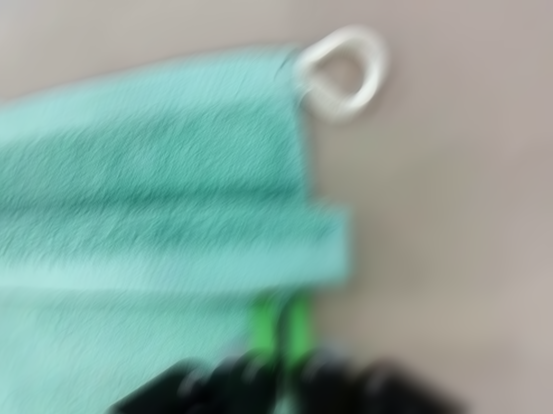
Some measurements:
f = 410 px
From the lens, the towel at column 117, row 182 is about fifteen centimetres away.
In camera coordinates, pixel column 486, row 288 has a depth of fifteen centimetres.
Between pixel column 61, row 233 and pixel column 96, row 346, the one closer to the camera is pixel column 61, row 233.
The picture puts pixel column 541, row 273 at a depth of fourteen centimetres.
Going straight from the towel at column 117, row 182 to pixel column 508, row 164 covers fifteen centimetres.
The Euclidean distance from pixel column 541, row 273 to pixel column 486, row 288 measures three centimetres.
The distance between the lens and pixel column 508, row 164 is fourteen centimetres.
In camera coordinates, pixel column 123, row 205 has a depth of fifteen centimetres.
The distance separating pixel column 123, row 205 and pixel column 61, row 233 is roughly three centimetres.
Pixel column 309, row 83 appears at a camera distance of fourteen centimetres.
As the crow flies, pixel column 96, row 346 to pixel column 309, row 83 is fourteen centimetres.
